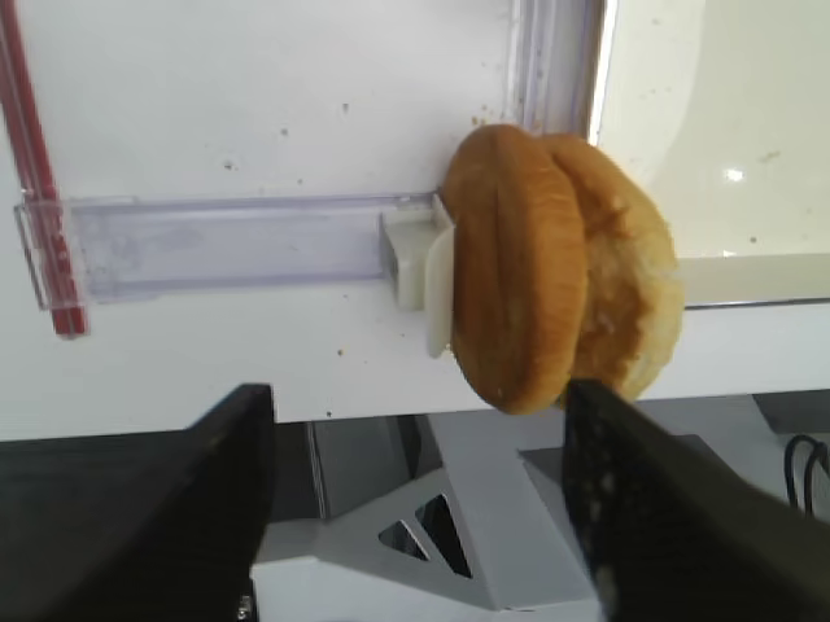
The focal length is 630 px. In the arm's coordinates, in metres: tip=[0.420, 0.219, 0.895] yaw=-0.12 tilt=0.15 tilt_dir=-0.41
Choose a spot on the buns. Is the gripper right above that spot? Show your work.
Buns: at (559, 267)
Where the gripper would land: (366, 219)
Gap right in the image ~ 0.041 m
Gap up in the image ~ 0.015 m, ignoring height (the point only appears below the landing spot because of the viewpoint)
Image right, in the arm's axes = (cos(yaw), sin(yaw)) = (cos(-0.12), sin(-0.12)) = (0.993, -0.120)
Image up, in the arm's axes = (-sin(yaw), cos(yaw)) = (0.120, 0.993)
Move = gap right * image right + gap up * image up = 0.041 * (0.993, -0.120) + 0.015 * (0.120, 0.993) = (0.043, 0.010) m
New position = tip + move = (0.420, 0.219) + (0.043, 0.010) = (0.463, 0.229) m
Length of the move = sqrt(0.043**2 + 0.010**2) = 0.044 m
Lined up (within 0.02 m)? 0.044 >= 0.02, so no
